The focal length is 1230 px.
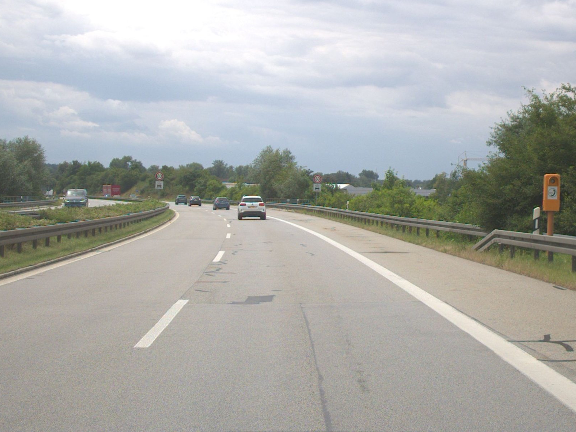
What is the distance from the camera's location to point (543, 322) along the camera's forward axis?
15176mm

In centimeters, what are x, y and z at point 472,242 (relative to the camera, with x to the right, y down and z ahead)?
(495, 71, 3300)

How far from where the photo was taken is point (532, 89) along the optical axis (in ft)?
106

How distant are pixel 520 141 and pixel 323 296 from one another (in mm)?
23784

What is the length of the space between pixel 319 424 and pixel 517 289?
41.9ft

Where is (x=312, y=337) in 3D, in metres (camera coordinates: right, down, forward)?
(0.27, 1.35, 13.74)

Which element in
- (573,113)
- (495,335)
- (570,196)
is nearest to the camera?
(495,335)

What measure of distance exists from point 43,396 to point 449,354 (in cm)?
417

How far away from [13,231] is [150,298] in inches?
422

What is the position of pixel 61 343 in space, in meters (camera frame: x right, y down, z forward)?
(-2.43, 1.37, 13.29)

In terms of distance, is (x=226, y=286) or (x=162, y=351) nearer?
(x=162, y=351)

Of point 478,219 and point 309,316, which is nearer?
point 309,316

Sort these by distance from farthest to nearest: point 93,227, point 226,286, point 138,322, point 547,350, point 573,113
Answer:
point 93,227 → point 573,113 → point 226,286 → point 138,322 → point 547,350

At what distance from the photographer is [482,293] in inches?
783

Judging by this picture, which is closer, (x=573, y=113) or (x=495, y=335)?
(x=495, y=335)

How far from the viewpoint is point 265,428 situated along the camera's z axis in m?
8.27

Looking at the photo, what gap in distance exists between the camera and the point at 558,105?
32.1 meters

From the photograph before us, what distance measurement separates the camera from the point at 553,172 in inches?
1275

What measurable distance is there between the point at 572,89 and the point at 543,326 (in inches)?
850

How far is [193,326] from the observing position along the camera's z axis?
15094 millimetres

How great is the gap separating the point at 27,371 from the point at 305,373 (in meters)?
2.50

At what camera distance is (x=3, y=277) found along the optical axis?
76.7 ft

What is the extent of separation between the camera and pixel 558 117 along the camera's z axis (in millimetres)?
32011
